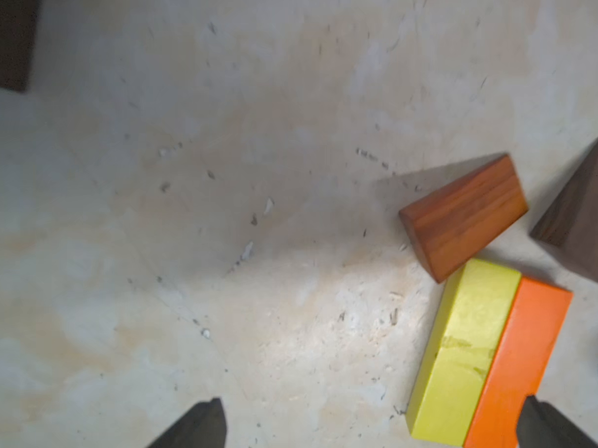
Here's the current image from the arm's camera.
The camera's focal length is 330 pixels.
Please tell me the depth of the surface at x=32, y=308 as seen from the camera. I need it in millimeters. Tell me briefly. Close to 170 millimeters.
The surface at x=309, y=409 or the surface at x=18, y=39: which one is farther away from the camera? Tell me briefly. I'd go with the surface at x=309, y=409.
Is the surface at x=64, y=446 nearer the camera than the surface at x=506, y=117, or is it the reverse? Tell me briefly. The surface at x=506, y=117, I think.
